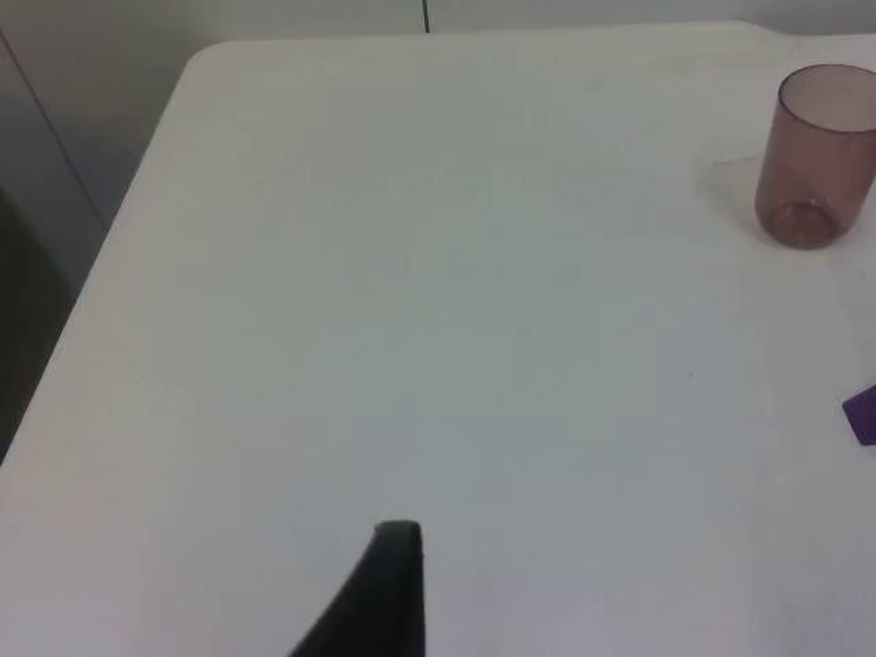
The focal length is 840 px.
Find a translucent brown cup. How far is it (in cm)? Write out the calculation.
Pixel: (820, 159)
Edges: (801, 248), (842, 65)
Size in pixels = sqrt((842 - 801)^2 + (248 - 65)^2) = 188 px
Physical size ≈ 11.3 cm
Distance from the camera = focal length * physical size / size in pixels = 840 * 11.3 / 188 = 50.5 cm
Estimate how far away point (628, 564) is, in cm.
41.5
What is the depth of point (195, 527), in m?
0.45
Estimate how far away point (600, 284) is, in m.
0.54
